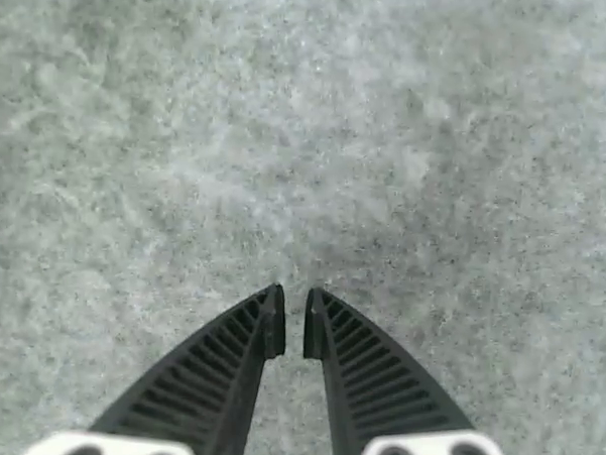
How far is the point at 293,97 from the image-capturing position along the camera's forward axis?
16.7 cm

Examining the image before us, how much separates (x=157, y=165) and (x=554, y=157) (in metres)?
0.148

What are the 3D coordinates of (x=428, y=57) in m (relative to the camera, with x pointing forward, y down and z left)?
(0.171, -0.064, -0.047)

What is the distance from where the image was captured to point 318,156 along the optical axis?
16.6 centimetres

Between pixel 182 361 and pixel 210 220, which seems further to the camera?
pixel 210 220

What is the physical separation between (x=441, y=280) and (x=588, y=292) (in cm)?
5.7

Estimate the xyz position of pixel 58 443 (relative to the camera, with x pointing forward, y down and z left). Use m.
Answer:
(0.073, 0.034, 0.039)

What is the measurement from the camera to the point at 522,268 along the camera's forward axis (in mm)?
168

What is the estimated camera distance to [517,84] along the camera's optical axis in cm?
17.2

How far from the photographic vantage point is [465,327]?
0.165 metres

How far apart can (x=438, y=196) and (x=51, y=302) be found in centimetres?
14.1

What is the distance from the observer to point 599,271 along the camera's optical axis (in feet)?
0.558

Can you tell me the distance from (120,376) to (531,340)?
0.147 meters

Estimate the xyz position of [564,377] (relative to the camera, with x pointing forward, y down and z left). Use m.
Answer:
(0.166, 0.056, -0.097)

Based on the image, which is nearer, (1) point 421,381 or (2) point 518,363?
(1) point 421,381

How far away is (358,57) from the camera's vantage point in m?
0.169

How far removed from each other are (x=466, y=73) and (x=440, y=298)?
8.6 cm

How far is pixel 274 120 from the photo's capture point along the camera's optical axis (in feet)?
0.544

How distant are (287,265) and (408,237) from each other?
0.046 meters

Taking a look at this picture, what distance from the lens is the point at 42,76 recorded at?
162 millimetres
